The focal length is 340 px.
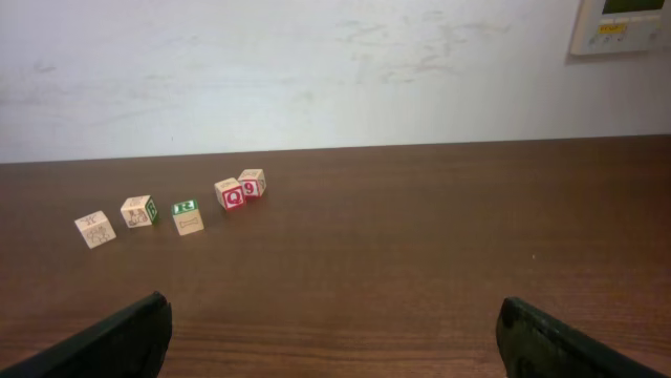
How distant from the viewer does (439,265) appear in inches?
13.68

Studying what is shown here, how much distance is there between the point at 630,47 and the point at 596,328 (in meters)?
0.469

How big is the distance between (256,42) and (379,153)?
10.73 inches

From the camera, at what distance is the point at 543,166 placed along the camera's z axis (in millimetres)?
514

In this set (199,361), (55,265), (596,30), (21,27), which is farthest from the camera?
(21,27)

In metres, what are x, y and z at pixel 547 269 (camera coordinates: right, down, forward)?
(0.211, 0.080, 0.331)

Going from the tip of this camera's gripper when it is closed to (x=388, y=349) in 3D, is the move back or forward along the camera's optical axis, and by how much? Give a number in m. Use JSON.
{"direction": "forward", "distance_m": 0.175}

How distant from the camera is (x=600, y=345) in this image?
6.5 cm

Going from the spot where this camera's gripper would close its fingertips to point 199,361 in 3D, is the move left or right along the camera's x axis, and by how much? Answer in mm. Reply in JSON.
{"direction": "left", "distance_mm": 107}

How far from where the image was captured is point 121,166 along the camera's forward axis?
628 millimetres

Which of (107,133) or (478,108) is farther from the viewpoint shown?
(107,133)

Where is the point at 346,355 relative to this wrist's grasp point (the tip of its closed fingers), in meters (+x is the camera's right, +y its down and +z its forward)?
(0.011, 0.097, 0.172)

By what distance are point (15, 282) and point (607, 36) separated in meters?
0.839

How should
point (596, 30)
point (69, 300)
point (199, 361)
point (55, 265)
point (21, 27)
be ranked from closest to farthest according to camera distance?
1. point (199, 361)
2. point (69, 300)
3. point (55, 265)
4. point (596, 30)
5. point (21, 27)

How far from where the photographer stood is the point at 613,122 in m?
0.580

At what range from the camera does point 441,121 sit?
1.960 ft

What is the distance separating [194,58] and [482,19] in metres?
0.463

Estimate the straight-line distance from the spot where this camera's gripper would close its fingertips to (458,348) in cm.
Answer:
21.8

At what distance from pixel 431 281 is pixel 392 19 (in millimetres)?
397

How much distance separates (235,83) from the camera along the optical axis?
0.583 metres

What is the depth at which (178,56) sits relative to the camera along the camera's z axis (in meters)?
0.564

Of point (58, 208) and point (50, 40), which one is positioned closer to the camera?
point (58, 208)

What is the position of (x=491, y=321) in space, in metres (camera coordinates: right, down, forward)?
(0.134, 0.113, 0.285)

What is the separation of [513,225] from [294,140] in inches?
15.37

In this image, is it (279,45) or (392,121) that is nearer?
(279,45)

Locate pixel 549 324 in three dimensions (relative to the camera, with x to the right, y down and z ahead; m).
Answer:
(0.048, 0.030, 0.074)

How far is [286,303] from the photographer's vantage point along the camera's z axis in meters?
0.317
